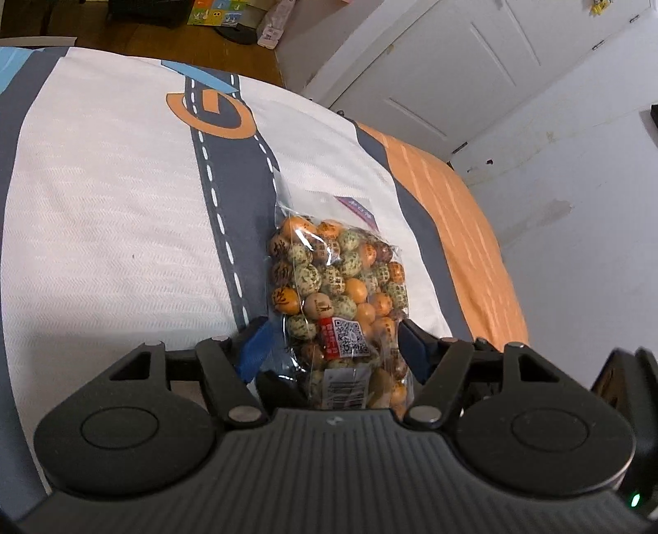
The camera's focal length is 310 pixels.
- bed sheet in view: Yes
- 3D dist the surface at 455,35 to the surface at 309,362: 120.9 cm
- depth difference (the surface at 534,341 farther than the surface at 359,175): 94.3 cm
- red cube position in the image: No red cube in view
